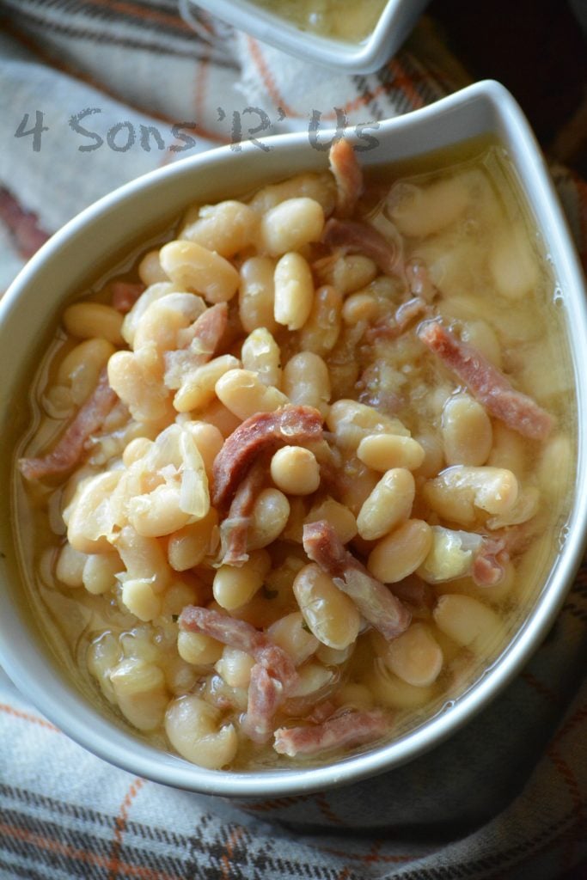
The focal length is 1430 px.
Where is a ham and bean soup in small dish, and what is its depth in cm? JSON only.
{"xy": [304, 461], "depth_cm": 23.3}
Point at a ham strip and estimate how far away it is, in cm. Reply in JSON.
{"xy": [486, 381], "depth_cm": 24.8}
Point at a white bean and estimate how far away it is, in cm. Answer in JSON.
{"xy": [471, 491], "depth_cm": 24.0}
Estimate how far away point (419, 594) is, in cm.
24.3
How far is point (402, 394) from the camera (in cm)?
25.3
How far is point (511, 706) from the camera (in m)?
0.265
